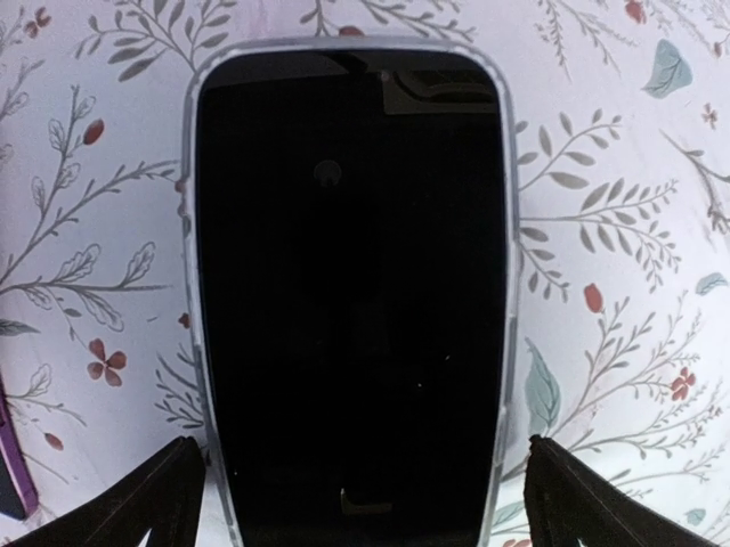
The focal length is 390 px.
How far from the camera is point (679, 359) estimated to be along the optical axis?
4.13 inches

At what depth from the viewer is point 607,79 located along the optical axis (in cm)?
9.5

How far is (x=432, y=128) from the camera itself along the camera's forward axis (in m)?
0.08

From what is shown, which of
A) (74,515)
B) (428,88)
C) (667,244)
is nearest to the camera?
(74,515)

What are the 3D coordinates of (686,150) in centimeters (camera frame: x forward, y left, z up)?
(9.9, -11.3, 4.1)

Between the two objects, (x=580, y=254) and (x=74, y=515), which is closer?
(x=74, y=515)

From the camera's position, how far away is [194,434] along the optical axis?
0.311 feet

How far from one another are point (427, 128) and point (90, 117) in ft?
0.30

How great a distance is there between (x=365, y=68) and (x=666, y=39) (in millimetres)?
119

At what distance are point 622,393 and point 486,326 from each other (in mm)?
66

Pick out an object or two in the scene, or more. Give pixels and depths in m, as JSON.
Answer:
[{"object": "phone", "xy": [348, 296], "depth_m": 0.084}]

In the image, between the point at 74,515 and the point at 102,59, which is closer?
the point at 74,515

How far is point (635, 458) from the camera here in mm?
107

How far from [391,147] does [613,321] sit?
0.276ft

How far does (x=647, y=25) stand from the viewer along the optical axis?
9.4 centimetres

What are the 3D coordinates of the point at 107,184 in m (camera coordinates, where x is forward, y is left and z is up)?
(0.088, 0.068, 0.023)

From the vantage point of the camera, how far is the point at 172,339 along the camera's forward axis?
92 mm

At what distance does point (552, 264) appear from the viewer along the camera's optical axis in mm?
98
